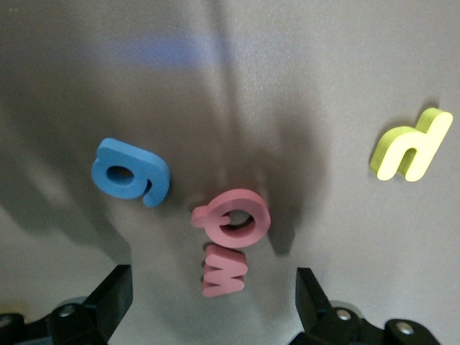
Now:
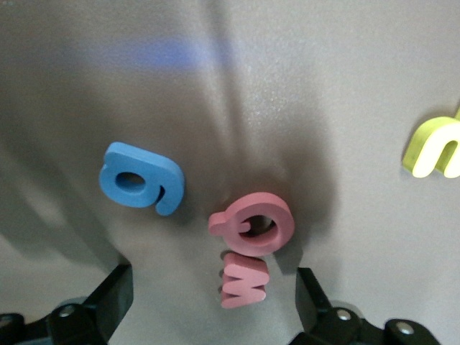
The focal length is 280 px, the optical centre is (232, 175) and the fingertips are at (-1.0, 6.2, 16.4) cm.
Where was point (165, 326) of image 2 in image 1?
[150, 314]
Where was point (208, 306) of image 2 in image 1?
[190, 294]
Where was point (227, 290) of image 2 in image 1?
[208, 279]
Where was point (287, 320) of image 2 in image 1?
[265, 310]
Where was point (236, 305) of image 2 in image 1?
[217, 294]
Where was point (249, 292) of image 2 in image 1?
[229, 281]
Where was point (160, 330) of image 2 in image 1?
[145, 318]
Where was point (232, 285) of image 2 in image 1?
[213, 275]
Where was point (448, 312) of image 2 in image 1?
[414, 307]
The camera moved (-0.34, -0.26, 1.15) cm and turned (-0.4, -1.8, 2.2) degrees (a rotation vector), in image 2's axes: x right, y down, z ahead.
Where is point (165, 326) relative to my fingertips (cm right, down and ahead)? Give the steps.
In image 1: (150, 314)
Lens distortion: small
Without the rotation = (150, 314) rotated by (0.4, 1.8, -2.2) degrees = (165, 313)
Shift in y = 313 - 326 = -13 px
Pixels from centre = 313 - 175 = 138 px
Depth = (focal length * move down - pixels from centre * move ahead) / shift = (280 * (-0.26) - 138 * 1.15) / (-13) = (-72.8 - 158.7) / (-13) = -231.5 / (-13) = 17.8 cm
Right of the camera = (x - centre x) * depth / focal length = (165 - 232) * 17.8 / 280 = -4.3 cm
Down from the camera = (y - centre y) * depth / focal length = (326 - 175) * 17.8 / 280 = 9.6 cm
Offset = (right, down, depth) - fingertips = (-4.3, 9.6, 17.8) - (-1.0, 6.2, 16.4) = (-3.3, 3.4, 1.4) cm
Would the fingertips close on that exact spot? no
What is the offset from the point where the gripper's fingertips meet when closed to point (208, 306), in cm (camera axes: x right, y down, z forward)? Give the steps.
In image 1: (190, 294)
Lens distortion: small
Without the rotation = (190, 294) rotated by (0.4, 1.8, -2.2) degrees = (204, 293)
Shift in y = 293 - 306 = -13 px
Pixels from centre = 293 - 175 = 118 px
Depth = (focal length * move down - pixels from centre * move ahead) / shift = (280 * (-0.26) - 118 * 1.15) / (-13) = (-72.8 - 135.7) / (-13) = -208.5 / (-13) = 16.0 cm
Right of the camera = (x - centre x) * depth / focal length = (208 - 232) * 16.0 / 280 = -1.4 cm
Down from the camera = (y - centre y) * depth / focal length = (306 - 175) * 16.0 / 280 = 7.5 cm
Offset = (right, down, depth) - fingertips = (-1.4, 7.5, 16.0) - (-1.0, 6.2, 16.4) = (-0.4, 1.3, -0.4) cm
Would the fingertips close on that exact spot? maybe
